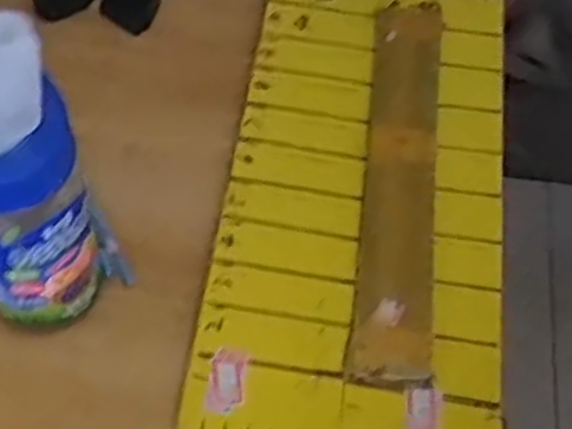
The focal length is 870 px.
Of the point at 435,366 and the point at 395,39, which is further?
the point at 395,39

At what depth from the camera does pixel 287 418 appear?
43.7cm

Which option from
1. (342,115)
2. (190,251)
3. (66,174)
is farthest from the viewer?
(342,115)

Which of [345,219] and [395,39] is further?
[395,39]

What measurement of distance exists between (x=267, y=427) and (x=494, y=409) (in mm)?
118

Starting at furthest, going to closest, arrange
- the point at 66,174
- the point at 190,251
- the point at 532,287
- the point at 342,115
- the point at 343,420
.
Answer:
the point at 532,287 → the point at 342,115 → the point at 190,251 → the point at 343,420 → the point at 66,174

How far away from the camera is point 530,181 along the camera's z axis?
4.682 feet

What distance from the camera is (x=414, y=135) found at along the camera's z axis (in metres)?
0.528

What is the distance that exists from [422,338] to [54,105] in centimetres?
22.3

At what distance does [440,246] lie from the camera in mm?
505

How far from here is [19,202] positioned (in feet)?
1.255

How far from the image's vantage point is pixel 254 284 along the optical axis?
481 mm

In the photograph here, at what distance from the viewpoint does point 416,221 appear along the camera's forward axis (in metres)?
0.520

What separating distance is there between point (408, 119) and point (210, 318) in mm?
180

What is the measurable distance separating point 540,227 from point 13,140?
1.181 metres

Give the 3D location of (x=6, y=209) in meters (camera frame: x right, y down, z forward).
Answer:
(-0.123, -0.002, 0.381)

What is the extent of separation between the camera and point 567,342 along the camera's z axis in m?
1.397

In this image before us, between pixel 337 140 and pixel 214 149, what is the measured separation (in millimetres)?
77

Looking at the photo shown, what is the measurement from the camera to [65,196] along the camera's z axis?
39.2 cm

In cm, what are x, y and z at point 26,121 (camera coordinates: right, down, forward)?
(-10.7, -3.8, 36.1)

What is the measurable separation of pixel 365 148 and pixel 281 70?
83 mm

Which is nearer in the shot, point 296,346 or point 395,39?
point 296,346

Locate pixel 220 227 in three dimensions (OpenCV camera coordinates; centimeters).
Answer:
(-3.9, 0.8, 51.0)
